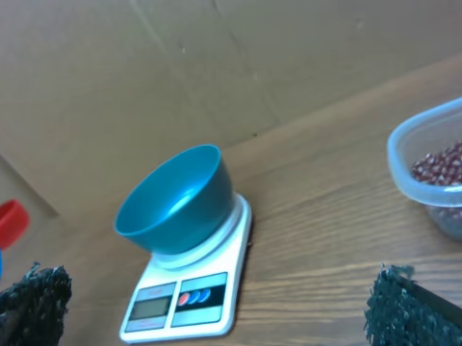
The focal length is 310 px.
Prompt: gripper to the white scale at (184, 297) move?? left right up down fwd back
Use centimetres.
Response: left by 5 cm; down by 20 cm; forward by 19 cm

